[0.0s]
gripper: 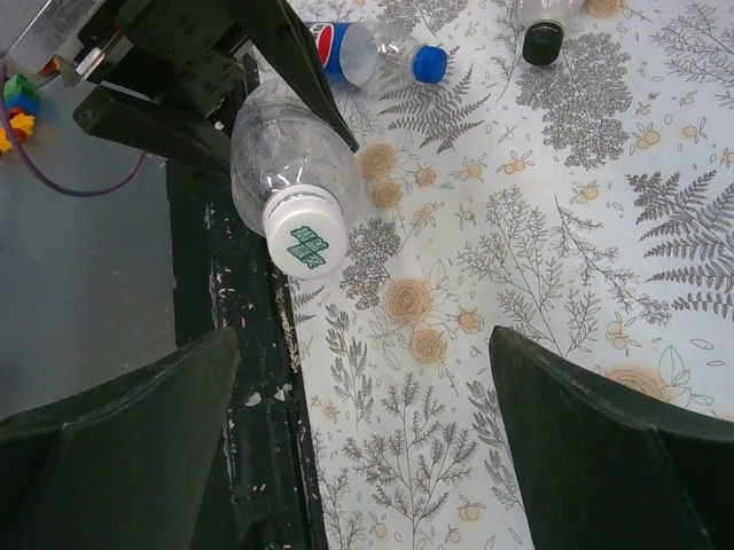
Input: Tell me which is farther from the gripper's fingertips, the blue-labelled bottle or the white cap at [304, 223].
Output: The blue-labelled bottle.
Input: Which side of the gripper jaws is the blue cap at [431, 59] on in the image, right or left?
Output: Right.
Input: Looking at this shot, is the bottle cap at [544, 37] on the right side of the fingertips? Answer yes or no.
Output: Yes.
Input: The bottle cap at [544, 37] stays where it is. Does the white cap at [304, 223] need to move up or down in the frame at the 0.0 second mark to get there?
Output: Up.
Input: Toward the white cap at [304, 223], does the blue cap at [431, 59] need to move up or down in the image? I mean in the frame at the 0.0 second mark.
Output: Down.
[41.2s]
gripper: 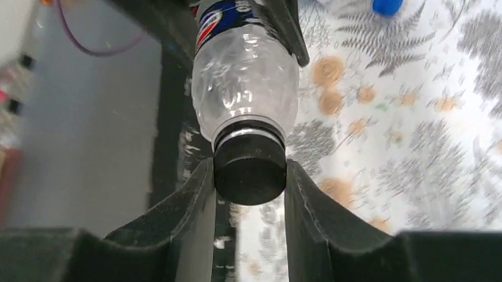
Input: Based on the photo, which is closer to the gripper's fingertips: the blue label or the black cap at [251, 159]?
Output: The black cap.
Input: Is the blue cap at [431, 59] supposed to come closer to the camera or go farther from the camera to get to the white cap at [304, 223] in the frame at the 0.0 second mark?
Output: Closer.
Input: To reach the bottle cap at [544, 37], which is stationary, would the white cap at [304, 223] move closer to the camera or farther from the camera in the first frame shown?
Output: Farther.
